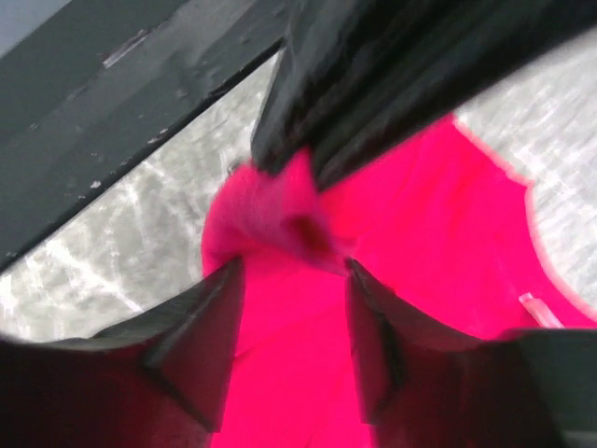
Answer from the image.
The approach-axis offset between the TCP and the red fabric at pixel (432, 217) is 9.3 centimeters.
